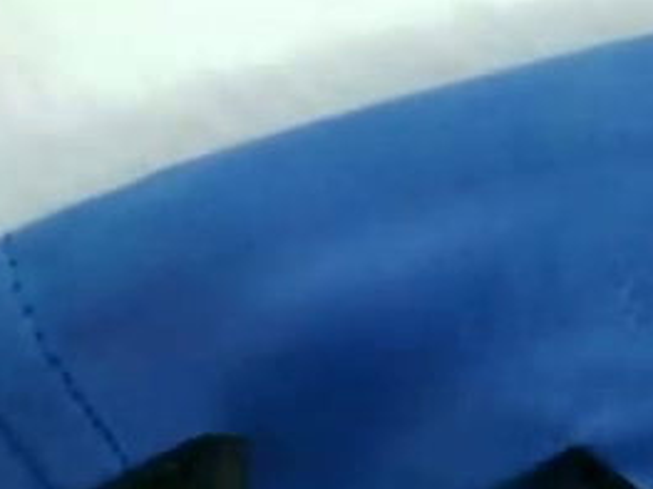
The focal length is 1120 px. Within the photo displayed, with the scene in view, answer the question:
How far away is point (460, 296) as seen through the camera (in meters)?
0.123

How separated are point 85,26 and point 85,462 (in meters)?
0.048

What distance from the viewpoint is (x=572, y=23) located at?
12.0 cm

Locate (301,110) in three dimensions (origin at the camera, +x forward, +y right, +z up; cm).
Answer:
(12.2, -0.3, 1.4)

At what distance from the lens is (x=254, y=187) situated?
118mm

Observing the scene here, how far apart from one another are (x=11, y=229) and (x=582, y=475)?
6.9 centimetres

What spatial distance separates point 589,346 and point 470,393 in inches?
0.56

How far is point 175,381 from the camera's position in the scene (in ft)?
0.402

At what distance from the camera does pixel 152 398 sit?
4.84 inches

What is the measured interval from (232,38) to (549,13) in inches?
1.31

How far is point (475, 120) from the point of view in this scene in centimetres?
11.8

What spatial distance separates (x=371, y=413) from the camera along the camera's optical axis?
127 millimetres

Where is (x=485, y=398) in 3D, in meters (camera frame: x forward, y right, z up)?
(0.128, 0.018, -0.018)

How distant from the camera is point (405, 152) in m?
0.118

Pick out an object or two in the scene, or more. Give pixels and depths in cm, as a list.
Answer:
- blue shirt (547, 316): 12.5 cm
